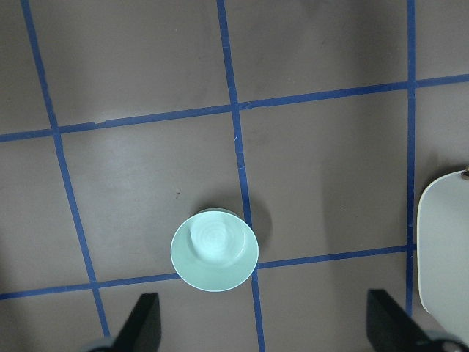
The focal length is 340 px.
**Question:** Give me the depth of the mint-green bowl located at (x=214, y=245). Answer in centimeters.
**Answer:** That's 50.3 cm.

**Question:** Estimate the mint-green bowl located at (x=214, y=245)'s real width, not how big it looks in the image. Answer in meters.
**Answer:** Looks like 0.117 m.

